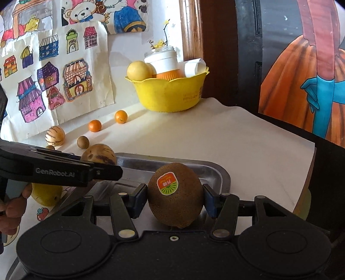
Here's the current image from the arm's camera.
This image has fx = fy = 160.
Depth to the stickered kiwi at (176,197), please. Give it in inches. It's about 4.5 inches away.
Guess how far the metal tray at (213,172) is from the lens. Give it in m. Depth: 0.198 meters.
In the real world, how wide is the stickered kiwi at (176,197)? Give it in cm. About 4.5 centimeters across.
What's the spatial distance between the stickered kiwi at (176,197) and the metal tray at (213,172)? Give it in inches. It's about 3.8 inches.
